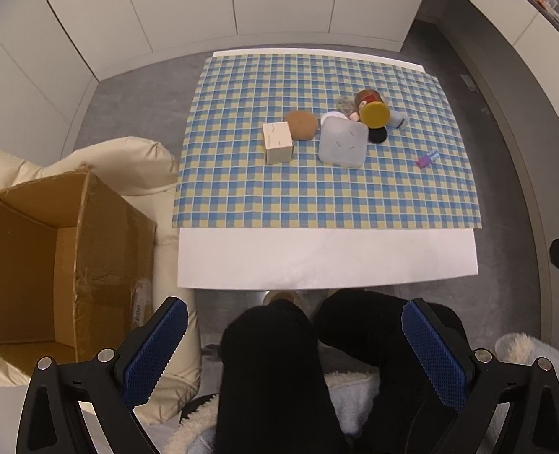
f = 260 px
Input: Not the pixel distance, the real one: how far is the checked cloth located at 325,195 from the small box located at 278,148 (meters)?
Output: 0.110 meters
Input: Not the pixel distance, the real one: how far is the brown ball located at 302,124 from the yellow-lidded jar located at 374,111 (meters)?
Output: 0.133 meters
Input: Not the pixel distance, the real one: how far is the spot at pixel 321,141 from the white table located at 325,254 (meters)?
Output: 0.187 meters
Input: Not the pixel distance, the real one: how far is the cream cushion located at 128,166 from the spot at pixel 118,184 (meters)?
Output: 0.063 meters
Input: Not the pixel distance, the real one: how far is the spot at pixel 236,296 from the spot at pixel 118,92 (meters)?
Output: 1.239 meters
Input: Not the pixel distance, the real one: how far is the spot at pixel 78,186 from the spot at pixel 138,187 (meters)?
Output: 0.174 meters
